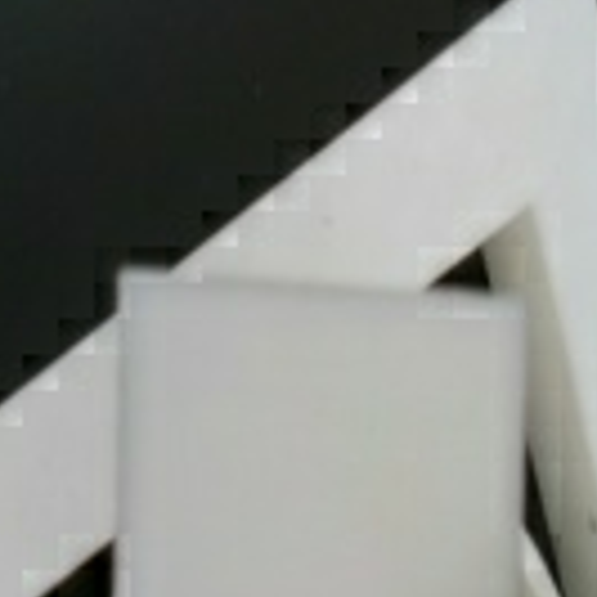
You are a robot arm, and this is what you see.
1. What is the true 3D distance from the spot at (x=240, y=11) to the spot at (x=258, y=33)?
0.5 centimetres
2. Is the spot at (x=415, y=24) nearer to the point the photo was taken from than the spot at (x=567, y=100)?
no
3. In the actual world, the spot at (x=540, y=329) is how far from the spot at (x=563, y=29)?
3.3 centimetres
4. From this vantage point, how far off is the spot at (x=20, y=374)?
15.2 centimetres
